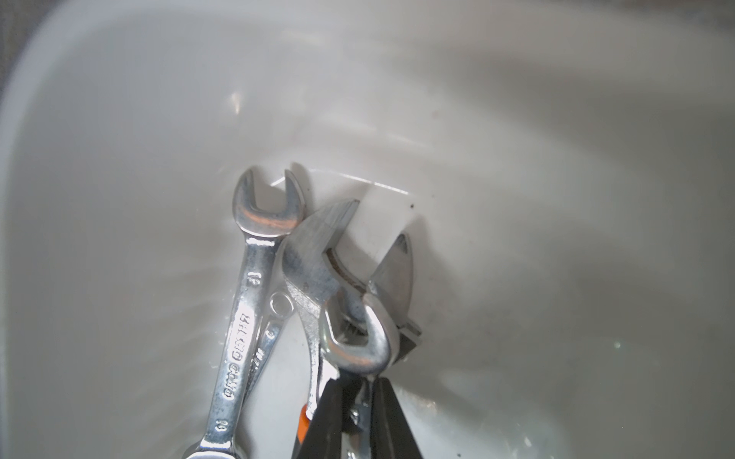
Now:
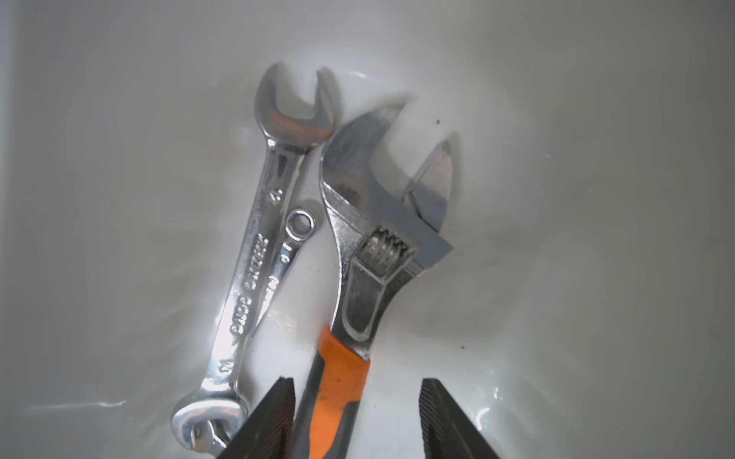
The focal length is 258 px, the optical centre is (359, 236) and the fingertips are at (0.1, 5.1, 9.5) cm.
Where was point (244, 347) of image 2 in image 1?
[237, 409]
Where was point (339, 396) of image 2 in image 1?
out of view
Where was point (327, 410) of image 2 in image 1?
out of view
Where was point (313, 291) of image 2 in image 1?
[300, 362]
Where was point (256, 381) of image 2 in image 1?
[253, 439]
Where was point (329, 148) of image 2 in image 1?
[292, 239]
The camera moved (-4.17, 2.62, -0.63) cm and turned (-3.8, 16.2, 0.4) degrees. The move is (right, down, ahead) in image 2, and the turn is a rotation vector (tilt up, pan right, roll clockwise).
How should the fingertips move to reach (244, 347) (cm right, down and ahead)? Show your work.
Same point in image 1: (237, 409)
Lens distortion: small
Without the rotation = (237, 409) rotated by (3.8, -16.2, -0.4) degrees = (141, 417)
Disparity in x = 141 - 244 = -103 px
Pixels from centre = 141 - 359 = -218 px
Depth = (focal length · move right - pixels from centre · move ahead) / disparity = (258 · (-4.17) - (-218) · (-0.63)) / (-103) = (-1075.86 - 137.34) / (-103) = -1213.2 / (-103) = 11.8 cm
Right of the camera ≈ -5.3 cm
Down from the camera ≈ 4.7 cm
From the fingertips = (right, down, depth) - fingertips = (-5.3, 4.7, 11.8) - (0.1, 5.1, 9.5) = (-5.4, -0.4, 2.3) cm
If I closed now, would that point be between the fingertips? no
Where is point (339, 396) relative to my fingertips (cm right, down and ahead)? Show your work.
Same point in image 1: out of view, so can't triangulate
Depth by eye ≈ 10.9 cm
Right of the camera ≈ -0.8 cm
Down from the camera ≈ 6.3 cm
From the fingertips = (right, down, depth) - fingertips = (-0.8, 6.3, 10.9) - (0.1, 5.1, 9.5) = (-0.9, 1.2, 1.4) cm
If I closed now, would that point be between the fingertips? maybe
